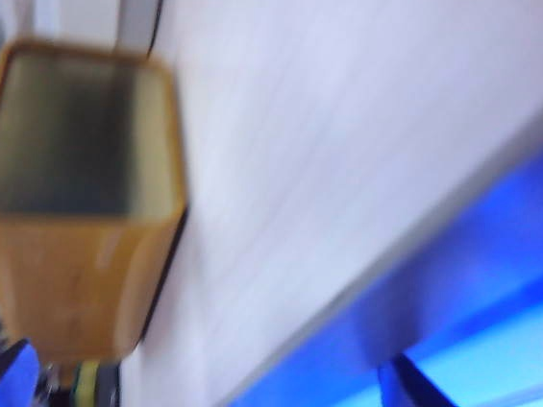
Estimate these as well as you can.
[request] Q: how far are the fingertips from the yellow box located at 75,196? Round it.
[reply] About 0.06m straight-line.
